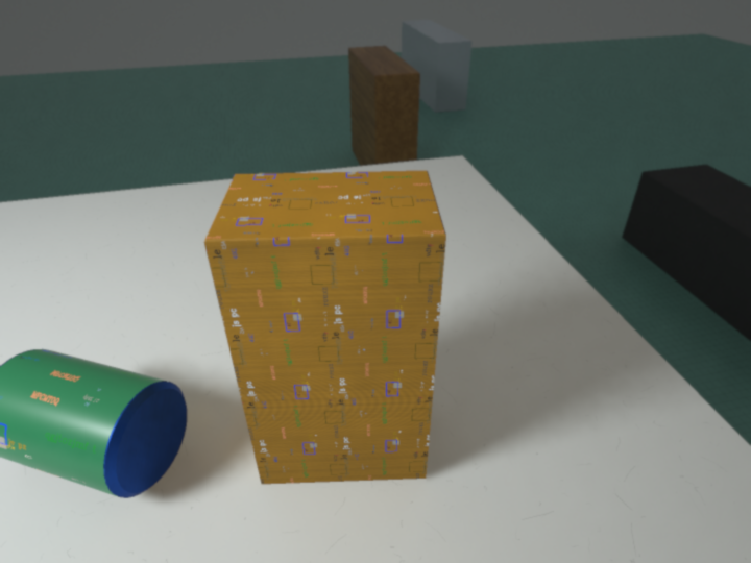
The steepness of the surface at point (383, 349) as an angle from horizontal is 90°.
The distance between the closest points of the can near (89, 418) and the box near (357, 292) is 2.1 inches.
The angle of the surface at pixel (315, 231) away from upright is 89°.
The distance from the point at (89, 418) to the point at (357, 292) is 7.2 inches.
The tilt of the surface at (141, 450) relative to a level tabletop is 90°.
